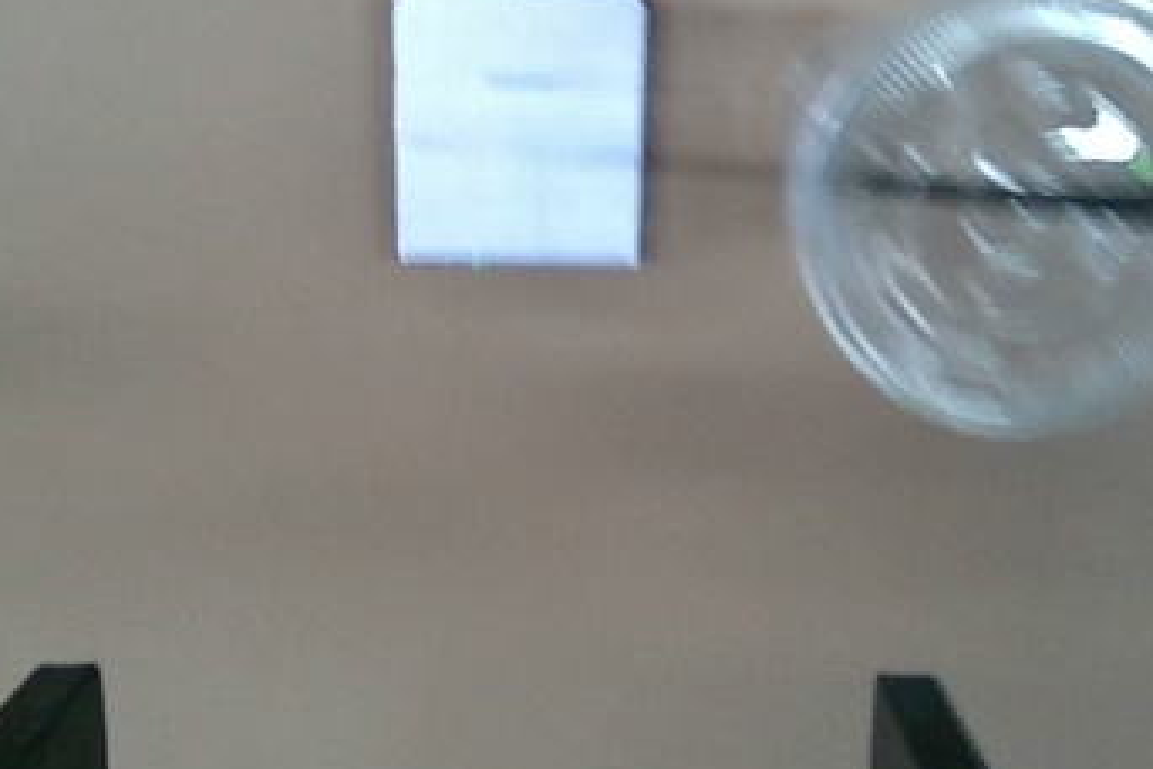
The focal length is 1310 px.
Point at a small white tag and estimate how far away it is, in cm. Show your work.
Pixel: (517, 75)
Endpoints: (396, 123), (642, 123)
Size in the image = 642 - 396 = 246 px
Physical size ≈ 7.4 cm
Depth = focal length × physical size / size in the image = 1310 × 7.4 / 246 = 39.4 cm
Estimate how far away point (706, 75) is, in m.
0.409
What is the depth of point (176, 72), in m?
0.400
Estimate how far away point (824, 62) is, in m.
0.408
